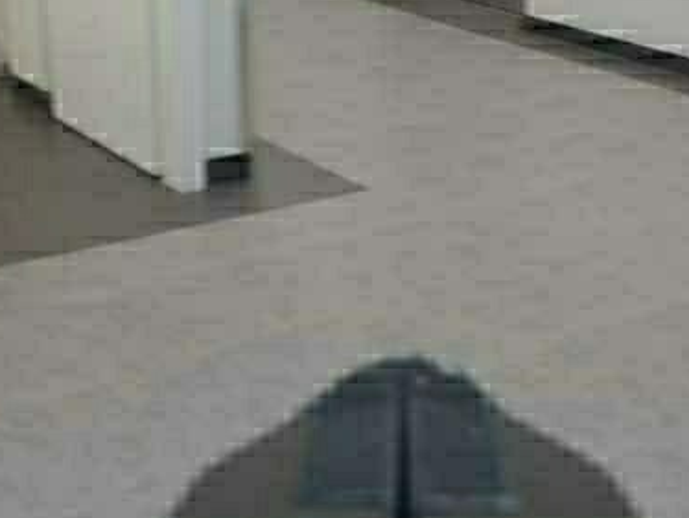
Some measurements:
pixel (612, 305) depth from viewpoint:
307.1cm
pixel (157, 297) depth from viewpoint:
307.5cm
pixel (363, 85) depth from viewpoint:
502.0cm
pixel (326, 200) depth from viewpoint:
376.0cm
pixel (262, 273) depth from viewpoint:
322.6cm
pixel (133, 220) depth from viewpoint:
354.9cm
